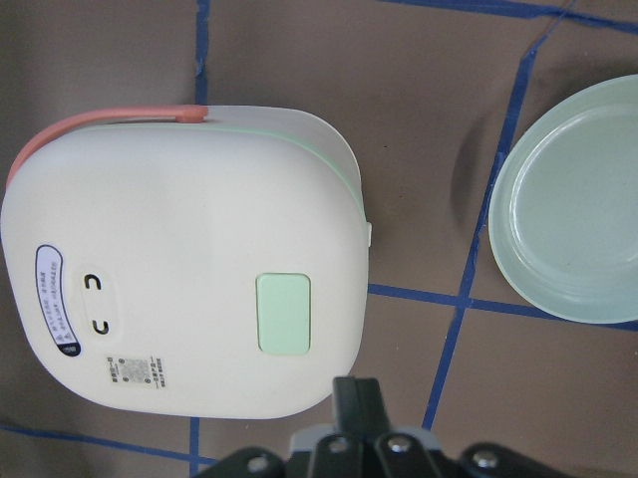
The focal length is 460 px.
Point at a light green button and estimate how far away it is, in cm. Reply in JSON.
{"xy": [282, 293], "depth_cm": 21.8}
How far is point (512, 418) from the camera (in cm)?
46.5
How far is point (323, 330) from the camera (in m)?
0.228
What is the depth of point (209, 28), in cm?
35.1
